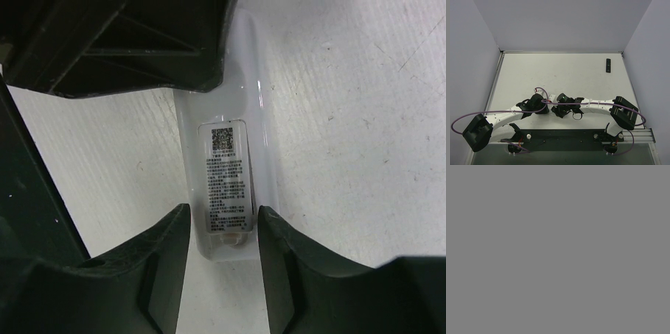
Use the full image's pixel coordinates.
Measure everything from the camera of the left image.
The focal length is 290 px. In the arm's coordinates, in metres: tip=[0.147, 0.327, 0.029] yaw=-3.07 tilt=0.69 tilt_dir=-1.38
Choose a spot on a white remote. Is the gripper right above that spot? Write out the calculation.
White remote: pixel (228, 184)
Where the gripper would land: (223, 210)
Error right in the picture ≈ 0.003 m
Error up in the picture ≈ 0.013 m
Picture right, in the arm's axes = (cos(yaw), sin(yaw)) = (cos(-3.07), sin(-3.07)) = (-0.997, -0.072)
Picture up, in the arm's axes = (-sin(yaw), cos(yaw)) = (0.072, -0.997)
Move = error right × picture right + error up × picture up = 0.003 × (-0.997, -0.072) + 0.013 × (0.072, -0.997) = (-0.002, -0.013) m
New position = tip + move = (0.147, 0.327) + (-0.002, -0.013) = (0.145, 0.314) m
Length of the move = √((-0.002)² + (-0.013)²) = 0.013 m
Lined up (within 0.02 m)? 0.013 < 0.02, so yes
